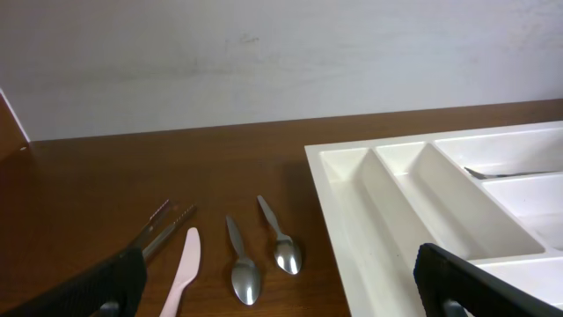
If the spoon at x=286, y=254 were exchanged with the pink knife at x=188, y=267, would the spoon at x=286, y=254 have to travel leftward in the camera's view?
yes
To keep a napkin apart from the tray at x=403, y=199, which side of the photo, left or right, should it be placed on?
left
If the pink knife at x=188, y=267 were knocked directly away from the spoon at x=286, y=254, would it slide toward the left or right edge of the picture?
left
